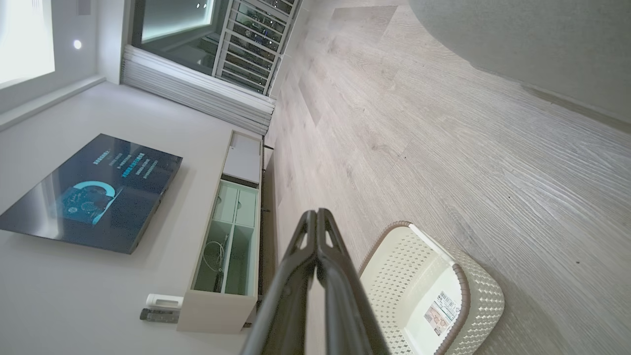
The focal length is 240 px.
### Is the distance from the camera to the point at x=171, y=288 greater than the distance to the point at x=203, y=297?
yes

### The point at x=488, y=300 is less than 900 millimetres from camera, true?
yes

### Estimate depth: the point at x=397, y=273.
approximately 562 millimetres

### how far away is the point at x=203, y=297 from the point at x=397, y=273
approximately 1012 millimetres

### Out of the point at x=520, y=43 and the point at x=106, y=27, which one is the farther away?
the point at x=106, y=27

### Say the depth of the point at x=315, y=164.
approximately 1514 millimetres

### Please give distance of the point at x=488, y=300 from the point at x=315, y=164.
approximately 1202 millimetres

